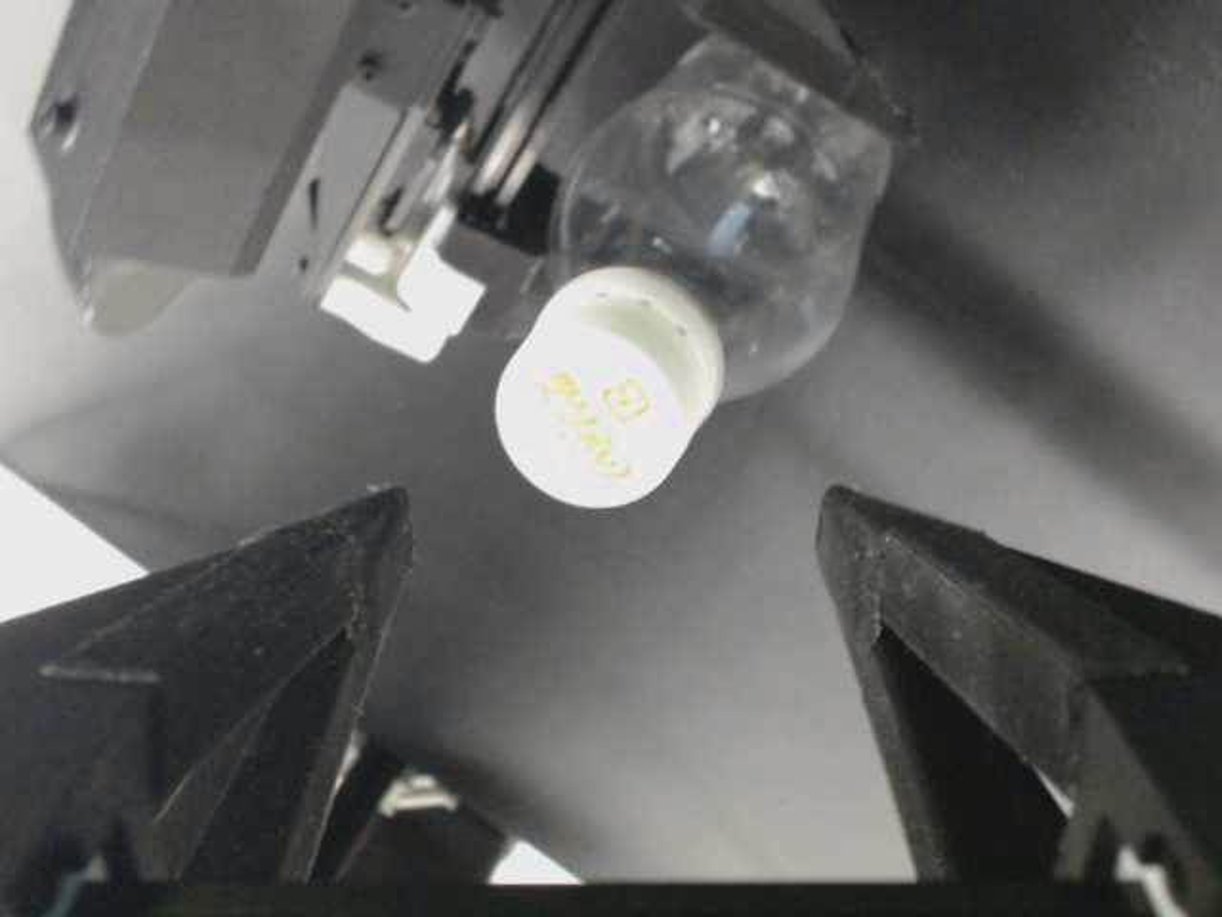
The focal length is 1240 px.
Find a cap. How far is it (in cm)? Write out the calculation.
Position in the image: (608, 392)
Endpoints: (540, 491), (677, 286)
Size in the image = sqrt((677 - 540)^2 + (491 - 286)^2) = 247 px
Actual size: about 4.1 cm
Distance from the camera = focal length * actual size / size in the image = 1240 * 4.1 / 247 = 20.6 cm
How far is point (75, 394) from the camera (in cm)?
44.4
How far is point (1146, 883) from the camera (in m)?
0.081
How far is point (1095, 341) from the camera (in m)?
0.351
